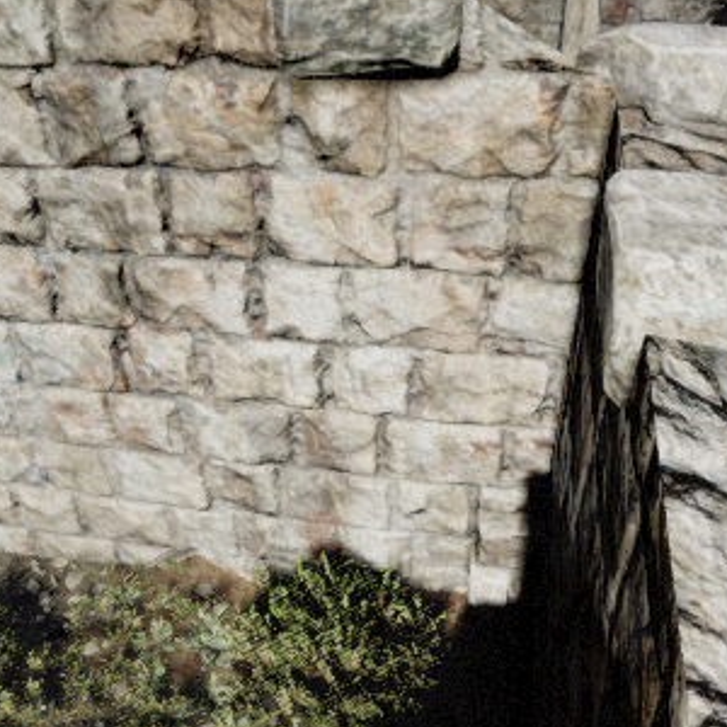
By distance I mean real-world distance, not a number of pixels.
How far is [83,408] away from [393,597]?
7.44 ft

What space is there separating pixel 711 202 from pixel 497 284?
1406 millimetres

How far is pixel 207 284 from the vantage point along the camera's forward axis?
3837 millimetres

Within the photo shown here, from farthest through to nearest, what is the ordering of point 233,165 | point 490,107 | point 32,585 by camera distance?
point 32,585 > point 233,165 > point 490,107

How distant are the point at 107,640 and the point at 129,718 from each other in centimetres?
53

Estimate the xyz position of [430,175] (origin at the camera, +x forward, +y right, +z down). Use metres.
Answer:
(3.30, 0.27, -0.81)

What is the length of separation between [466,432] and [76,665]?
2889mm

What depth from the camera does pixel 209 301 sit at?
3.90 m

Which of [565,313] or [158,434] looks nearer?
[565,313]

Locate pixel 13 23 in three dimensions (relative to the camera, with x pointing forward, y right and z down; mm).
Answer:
(3088, -1497, -1451)

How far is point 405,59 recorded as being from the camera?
2908 millimetres

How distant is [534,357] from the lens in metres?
3.86

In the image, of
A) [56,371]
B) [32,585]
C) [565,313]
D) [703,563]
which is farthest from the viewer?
[32,585]

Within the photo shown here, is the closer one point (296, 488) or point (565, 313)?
point (565, 313)

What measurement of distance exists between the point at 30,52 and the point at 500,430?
2922 millimetres

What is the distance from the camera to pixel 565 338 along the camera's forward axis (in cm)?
376

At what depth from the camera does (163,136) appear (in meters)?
3.34

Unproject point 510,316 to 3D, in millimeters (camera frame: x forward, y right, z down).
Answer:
(3722, 668, -234)

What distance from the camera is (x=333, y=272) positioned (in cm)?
369

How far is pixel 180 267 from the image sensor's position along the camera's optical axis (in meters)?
3.79

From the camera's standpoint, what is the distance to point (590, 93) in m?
3.00

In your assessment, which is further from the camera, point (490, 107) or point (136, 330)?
point (136, 330)

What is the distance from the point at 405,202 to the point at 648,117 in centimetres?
101
